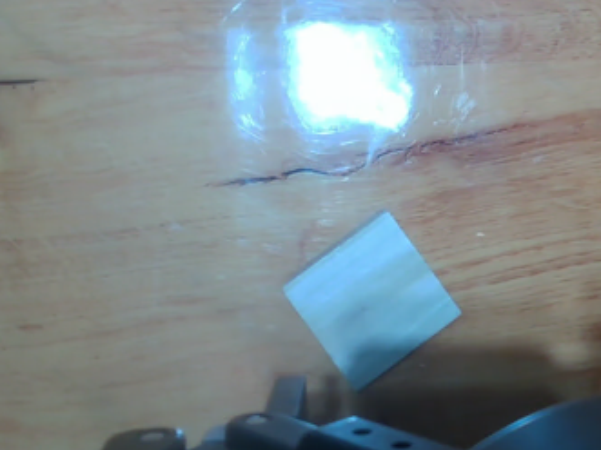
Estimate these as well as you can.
Under 100 cm from the camera, the point at 111,55?
=> Yep
Need depth of the point at 576,158 from the camera. Reply in plain English.
=> Looks like 41.8 cm.
Work out how far the point at 117,354 is from the camera's viewpoint. Reply in plain English.
=> Estimated at 43.6 cm.
